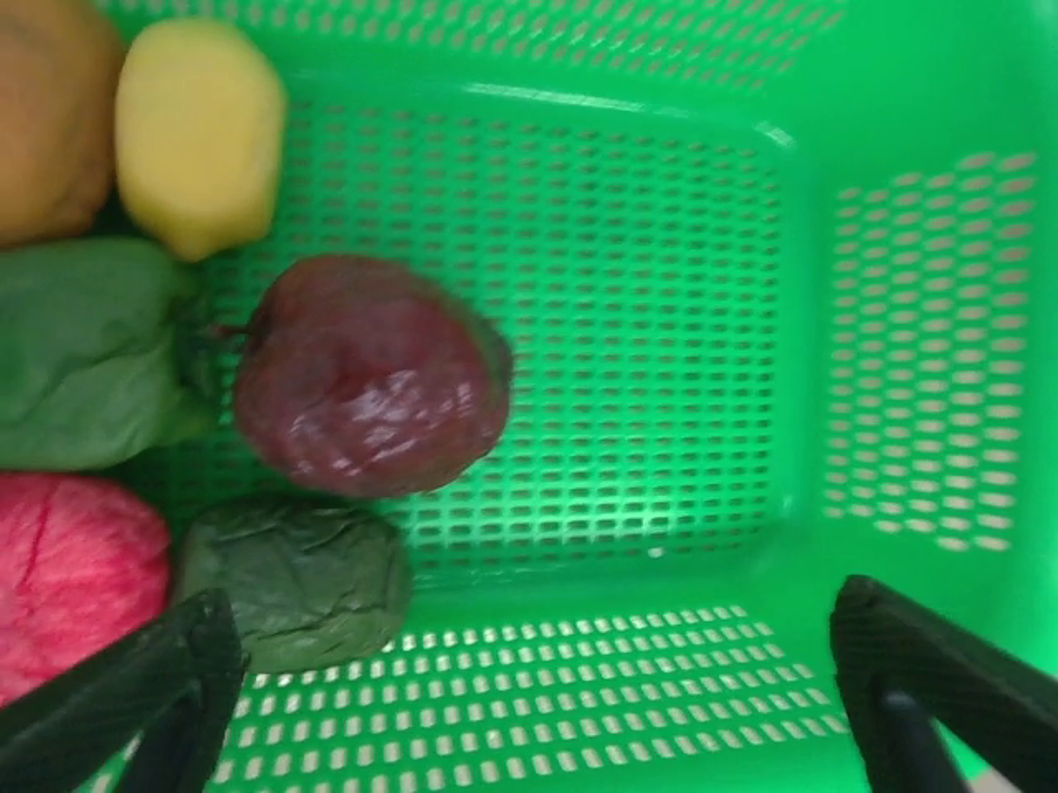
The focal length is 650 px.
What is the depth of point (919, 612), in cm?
7.7
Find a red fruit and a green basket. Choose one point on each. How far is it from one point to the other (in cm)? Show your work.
Red fruit: pixel (372, 387), depth ≈ 16.7 cm
Green basket: pixel (748, 232), depth ≈ 26.7 cm
Difference in the image plane ≈ 14.8 cm
Depth difference = 26.7 − 16.7 = 10.0 cm
Straight-line distance = √(difference in the image plane² + depth difference²) = √(14.8² + 10.0²) = 17.9 cm
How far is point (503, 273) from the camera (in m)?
0.243
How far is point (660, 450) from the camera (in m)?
0.262
